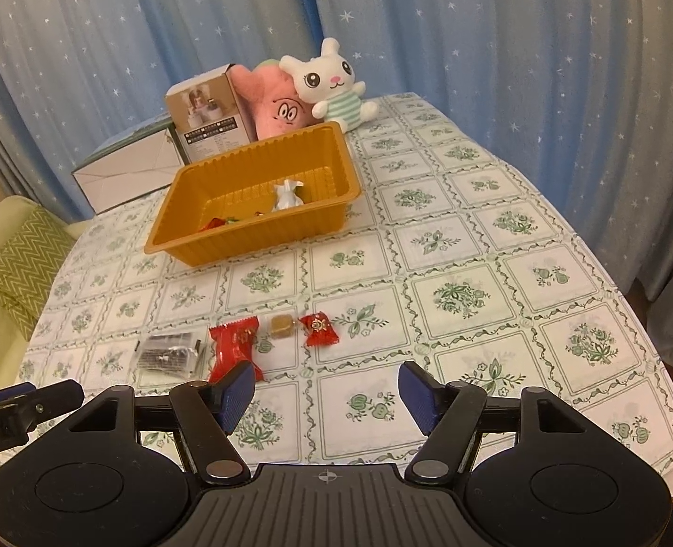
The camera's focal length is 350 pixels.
the surface at <603, 124> depth from viewpoint:
733 millimeters.
the surface at <73, 145> vs the surface at <192, 426> farther:
The surface at <73, 145>.
the surface at <446, 280> vs the surface at <542, 155> farther:
The surface at <542, 155>.
camera range to the surface at <310, 52>:
698 millimeters.
3D dist the surface at <398, 336> to the surface at <192, 426>:
250 millimeters.
range to the surface at <398, 336>:
303 millimeters.
Euclidean distance the surface at <310, 52> to the surface at <446, 280>:
653 millimeters.
